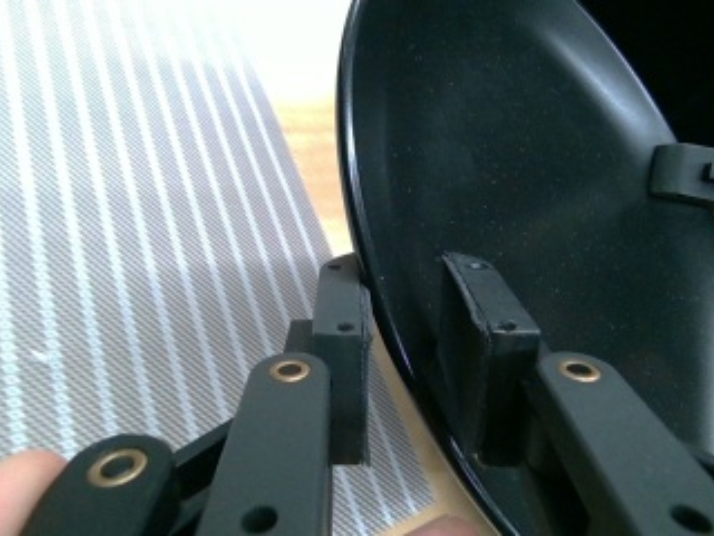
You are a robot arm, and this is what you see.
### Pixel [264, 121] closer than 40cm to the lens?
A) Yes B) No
A

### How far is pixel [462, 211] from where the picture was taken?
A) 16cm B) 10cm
A

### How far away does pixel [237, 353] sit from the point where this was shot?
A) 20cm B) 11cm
A

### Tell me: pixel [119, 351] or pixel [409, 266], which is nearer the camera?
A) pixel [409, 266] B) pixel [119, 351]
A

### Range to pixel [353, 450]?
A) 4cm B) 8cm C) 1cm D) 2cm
B

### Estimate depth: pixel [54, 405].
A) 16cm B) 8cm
A

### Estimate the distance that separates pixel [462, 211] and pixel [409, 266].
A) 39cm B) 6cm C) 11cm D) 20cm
B

